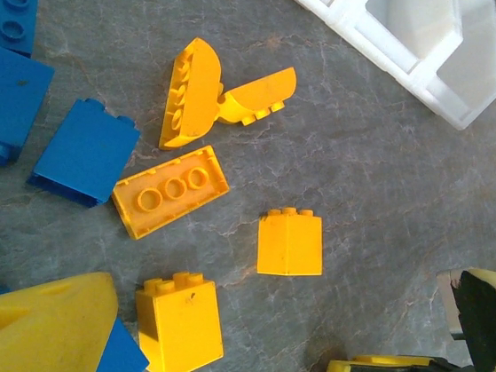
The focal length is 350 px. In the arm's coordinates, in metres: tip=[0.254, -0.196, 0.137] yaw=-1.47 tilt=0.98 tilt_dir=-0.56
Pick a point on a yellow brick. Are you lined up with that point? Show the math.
Yellow brick: pixel (176, 309)
Spot straight below the gripper: (125, 272)
Gap right in the picture ≈ 0.015 m
Gap up in the picture ≈ -0.017 m
Picture right, in the arm's axes = (cos(yaw), sin(yaw)) = (cos(-1.47), sin(-1.47)) = (0.101, -0.995)
Picture up, in the arm's axes = (-sin(yaw), cos(yaw)) = (0.995, 0.101)
Move = gap right * picture right + gap up * picture up = 0.015 * (0.101, -0.995) + (-0.017) * (0.995, 0.101) = (-0.015, -0.017) m
Target = tip + move = (0.254, -0.196) + (-0.015, -0.017) = (0.239, -0.213) m
Length of the move = sqrt((-0.015)^2 + (-0.017)^2) = 0.023 m
Lined up (within 0.02 m)? 0.023 >= 0.02, so no
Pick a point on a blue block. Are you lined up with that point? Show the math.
Blue block: pixel (80, 167)
Spot straight below the gripper: (125, 272)
Gap right in the picture ≈ -0.034 m
Gap up in the picture ≈ 0.047 m
Picture right, in the arm's axes = (cos(yaw), sin(yaw)) = (cos(-1.47), sin(-1.47)) = (0.101, -0.995)
Picture up, in the arm's axes = (-sin(yaw), cos(yaw)) = (0.995, 0.101)
Move = gap right * picture right + gap up * picture up = -0.034 * (0.101, -0.995) + 0.047 * (0.995, 0.101) = (0.043, 0.039) m
Target = tip + move = (0.254, -0.196) + (0.043, 0.039) = (0.297, -0.157) m
Length of the move = sqrt(0.043^2 + 0.039^2) = 0.058 m
Lined up (within 0.02 m)? 0.058 >= 0.02, so no
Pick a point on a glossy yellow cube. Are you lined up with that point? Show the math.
Glossy yellow cube: pixel (290, 234)
Spot straight below the gripper: (125, 272)
Gap right in the picture ≈ 0.089 m
Gap up in the picture ≈ 0.021 m
Picture right, in the arm's axes = (cos(yaw), sin(yaw)) = (cos(-1.47), sin(-1.47)) = (0.101, -0.995)
Picture up, in the arm's axes = (-sin(yaw), cos(yaw)) = (0.995, 0.101)
Move = gap right * picture right + gap up * picture up = 0.089 * (0.101, -0.995) + 0.021 * (0.995, 0.101) = (0.030, -0.086) m
Target = tip + move = (0.254, -0.196) + (0.030, -0.086) = (0.284, -0.282) m
Length of the move = sqrt(0.030^2 + (-0.086)^2) = 0.091 m
Lined up (within 0.02 m)? 0.091 >= 0.02, so no
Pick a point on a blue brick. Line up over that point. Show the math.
Blue brick: pixel (19, 7)
Spot straight below the gripper: (125, 272)
Gap right in the picture ≈ -0.066 m
Gap up in the picture ≈ 0.118 m
Picture right, in the arm's axes = (cos(yaw), sin(yaw)) = (cos(-1.47), sin(-1.47)) = (0.101, -0.995)
Picture up, in the arm's axes = (-sin(yaw), cos(yaw)) = (0.995, 0.101)
Move = gap right * picture right + gap up * picture up = -0.066 * (0.101, -0.995) + 0.118 * (0.995, 0.101) = (0.111, 0.078) m
Target = tip + move = (0.254, -0.196) + (0.111, 0.078) = (0.365, -0.118) m
Length of the move = sqrt(0.111^2 + 0.078^2) = 0.136 m
Lined up already (within 0.02 m)? 0.136 >= 0.02, so no
